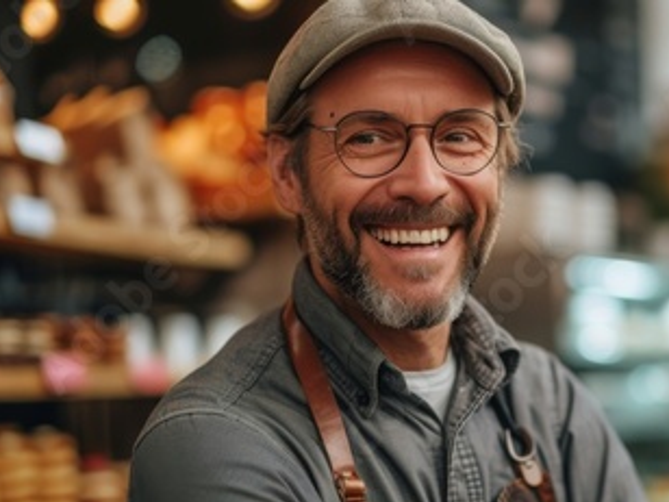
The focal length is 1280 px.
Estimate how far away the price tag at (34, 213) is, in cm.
363.0
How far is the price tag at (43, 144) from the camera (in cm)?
340.6
